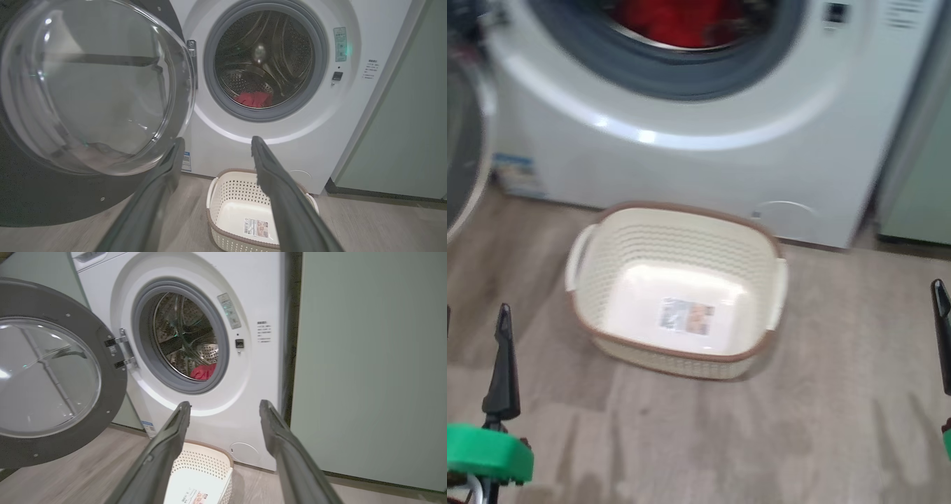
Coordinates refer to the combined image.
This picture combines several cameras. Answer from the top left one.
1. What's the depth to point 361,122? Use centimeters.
50.6 centimeters or so.
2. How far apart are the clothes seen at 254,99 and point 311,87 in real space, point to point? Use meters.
Just about 0.164 meters.
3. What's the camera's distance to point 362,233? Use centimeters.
About 55.6 centimeters.
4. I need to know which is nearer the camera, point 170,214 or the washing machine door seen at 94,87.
The washing machine door seen at 94,87 is closer to the camera.
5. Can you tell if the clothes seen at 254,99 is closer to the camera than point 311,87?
no
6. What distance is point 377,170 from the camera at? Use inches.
22.0 inches, roughly.
